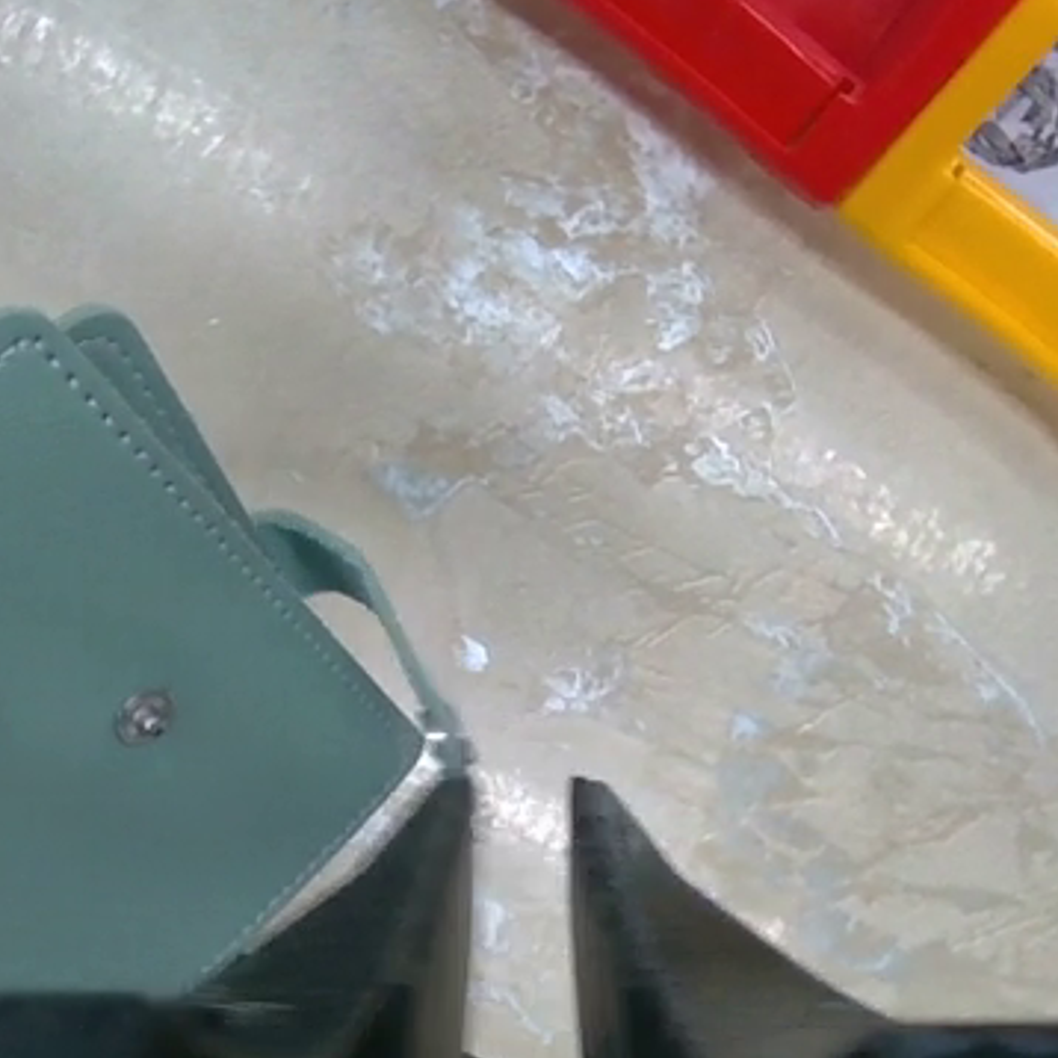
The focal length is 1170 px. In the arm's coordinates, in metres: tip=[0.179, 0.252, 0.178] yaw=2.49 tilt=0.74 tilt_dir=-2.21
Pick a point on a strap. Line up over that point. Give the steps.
Strap: at (320, 562)
Going straight down, the gripper lands at: (531, 649)
Error right in the picture ~ -0.032 m
Error up in the picture ~ 0.029 m
Picture right, in the arm's axes = (cos(yaw), sin(yaw)) = (cos(2.49), sin(2.49)) = (-0.795, 0.606)
Picture up, in the arm's axes = (-sin(yaw), cos(yaw)) = (-0.606, -0.795)
Move = error right * picture right + error up * picture up = -0.032 * (-0.795, 0.606) + 0.029 * (-0.606, -0.795) = (0.008, -0.042) m
New position = tip + move = (0.179, 0.252) + (0.008, -0.042) = (0.187, 0.210) m
Distance to move = sqrt(0.008**2 + (-0.042)**2) = 0.043 m
Lined up before moving (within 0.02 m)? 0.043 >= 0.02, so no
